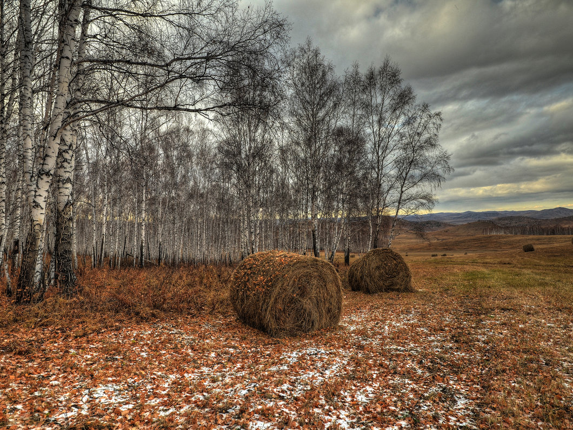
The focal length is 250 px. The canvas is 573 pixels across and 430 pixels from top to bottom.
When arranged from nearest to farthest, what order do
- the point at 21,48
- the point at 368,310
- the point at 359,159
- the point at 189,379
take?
the point at 189,379 → the point at 21,48 → the point at 368,310 → the point at 359,159

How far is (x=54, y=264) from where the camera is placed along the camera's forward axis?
7494 mm

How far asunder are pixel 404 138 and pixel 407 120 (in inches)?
52.1

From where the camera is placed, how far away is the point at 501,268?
737 inches

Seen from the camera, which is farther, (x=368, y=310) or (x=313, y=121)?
(x=313, y=121)

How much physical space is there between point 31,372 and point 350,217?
72.4 feet

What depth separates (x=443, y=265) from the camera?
77.5 ft

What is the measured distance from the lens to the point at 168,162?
804 inches

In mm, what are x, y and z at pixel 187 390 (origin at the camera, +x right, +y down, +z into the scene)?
(-1449, 2594, 3802)

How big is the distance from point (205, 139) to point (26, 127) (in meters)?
20.5

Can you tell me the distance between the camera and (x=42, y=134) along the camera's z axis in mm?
9095

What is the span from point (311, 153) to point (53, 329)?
13.9 metres

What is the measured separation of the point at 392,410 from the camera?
3.47 metres

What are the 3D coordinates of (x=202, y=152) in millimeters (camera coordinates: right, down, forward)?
(-8114, -6121, 25096)

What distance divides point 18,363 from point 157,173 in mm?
14662

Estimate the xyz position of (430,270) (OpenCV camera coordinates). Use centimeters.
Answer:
(1173, 449, 2020)

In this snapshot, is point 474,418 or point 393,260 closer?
point 474,418

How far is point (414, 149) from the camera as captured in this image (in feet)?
60.9

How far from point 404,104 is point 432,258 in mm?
23922

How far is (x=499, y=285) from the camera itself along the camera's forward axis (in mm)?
12475

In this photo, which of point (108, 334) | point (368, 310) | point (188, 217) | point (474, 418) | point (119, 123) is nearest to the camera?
point (474, 418)

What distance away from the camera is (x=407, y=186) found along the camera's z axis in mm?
19267

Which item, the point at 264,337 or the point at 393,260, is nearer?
the point at 264,337
